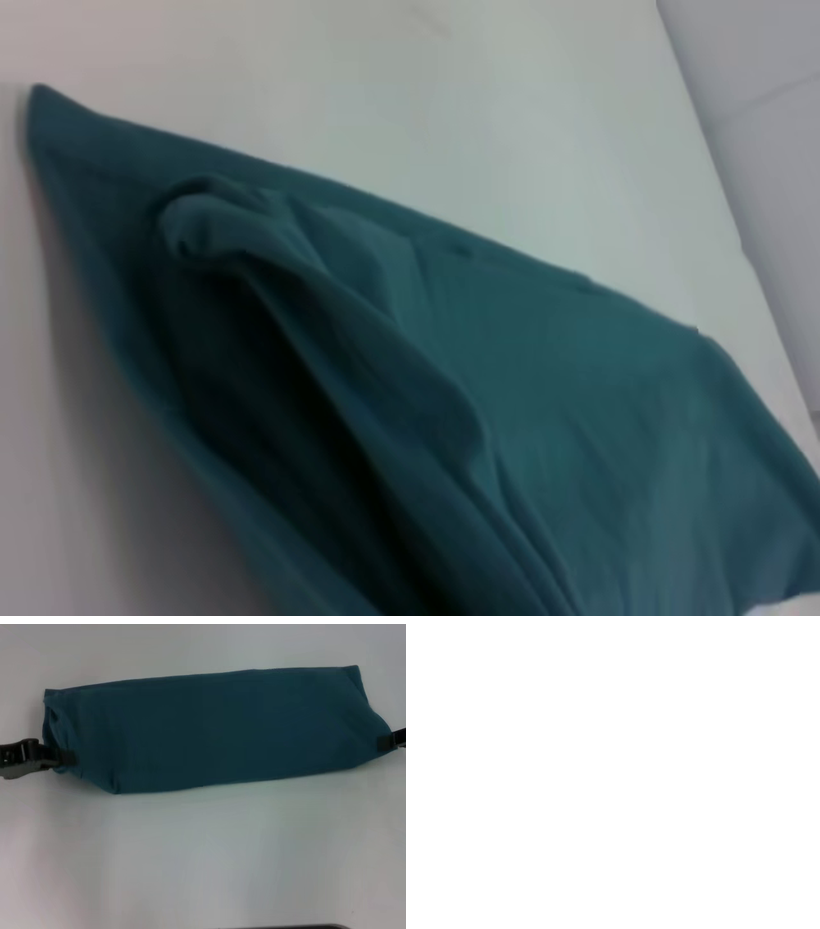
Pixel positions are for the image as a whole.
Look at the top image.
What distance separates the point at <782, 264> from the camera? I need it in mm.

approximately 918 mm

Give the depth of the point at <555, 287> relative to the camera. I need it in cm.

approximately 45.4 cm

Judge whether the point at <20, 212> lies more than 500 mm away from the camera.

nope

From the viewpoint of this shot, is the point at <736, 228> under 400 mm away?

nope

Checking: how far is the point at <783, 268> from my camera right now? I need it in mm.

approximately 916 mm

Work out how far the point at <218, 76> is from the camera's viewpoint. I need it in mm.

approximately 300 mm

